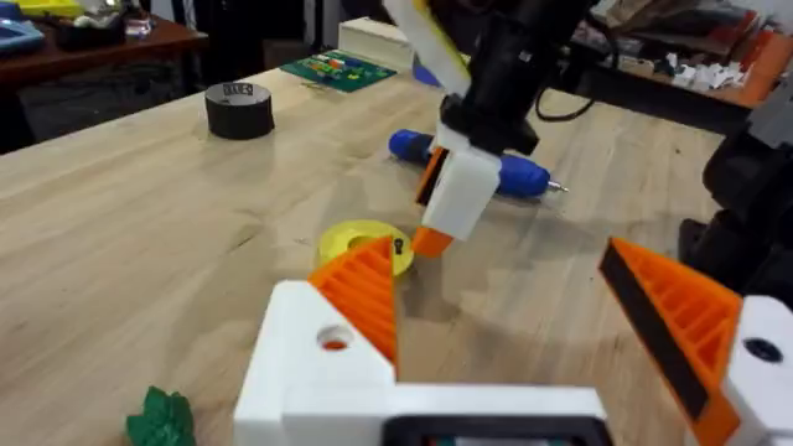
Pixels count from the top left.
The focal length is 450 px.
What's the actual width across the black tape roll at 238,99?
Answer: Approximately 8.0 cm.
